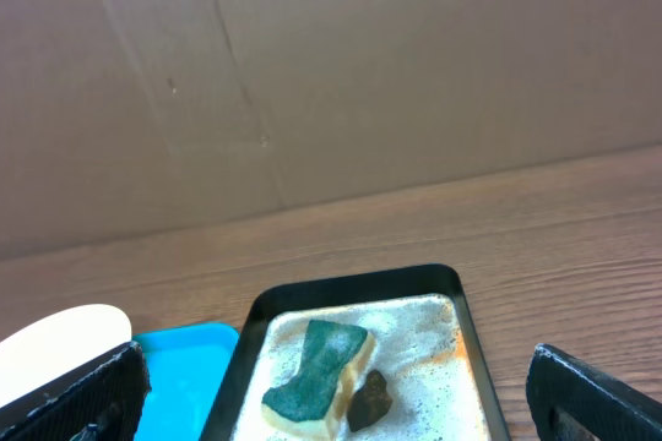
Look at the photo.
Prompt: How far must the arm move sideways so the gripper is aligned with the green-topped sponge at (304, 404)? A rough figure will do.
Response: 2 centimetres to the left

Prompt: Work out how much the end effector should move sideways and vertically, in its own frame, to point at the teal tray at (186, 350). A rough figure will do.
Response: 15 centimetres to the left and 21 centimetres down

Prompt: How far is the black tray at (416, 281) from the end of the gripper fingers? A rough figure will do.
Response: 28 centimetres

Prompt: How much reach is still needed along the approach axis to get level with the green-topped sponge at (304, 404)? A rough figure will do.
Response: 12 centimetres

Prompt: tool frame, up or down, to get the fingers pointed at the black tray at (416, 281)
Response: down

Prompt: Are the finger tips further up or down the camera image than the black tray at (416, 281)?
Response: down

